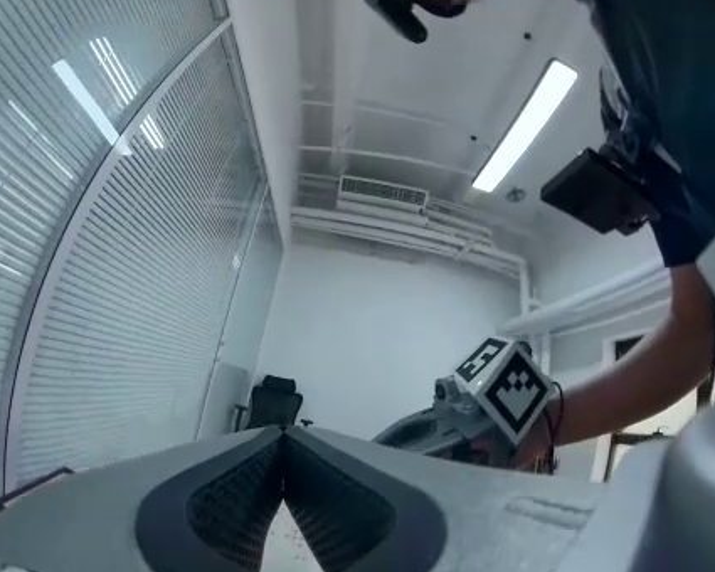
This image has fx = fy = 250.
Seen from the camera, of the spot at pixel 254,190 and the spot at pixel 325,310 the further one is the spot at pixel 325,310.
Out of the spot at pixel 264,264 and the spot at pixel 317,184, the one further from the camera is the spot at pixel 317,184.
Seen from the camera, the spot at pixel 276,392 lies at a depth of 2.23 m.
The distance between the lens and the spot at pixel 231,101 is 0.97 m.
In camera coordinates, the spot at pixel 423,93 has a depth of 1.99 m.
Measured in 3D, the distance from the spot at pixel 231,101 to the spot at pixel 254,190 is 0.61 m.
